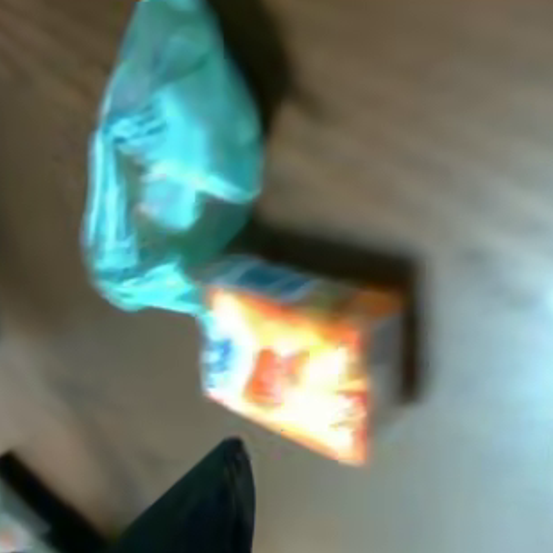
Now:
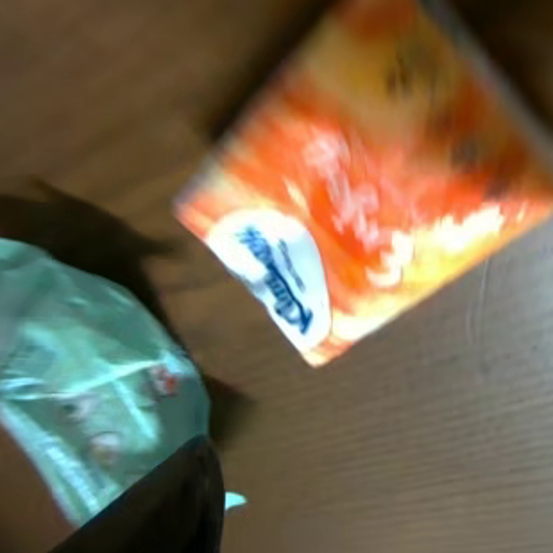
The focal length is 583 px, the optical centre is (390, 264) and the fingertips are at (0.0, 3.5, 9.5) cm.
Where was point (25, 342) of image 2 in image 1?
[154, 111]
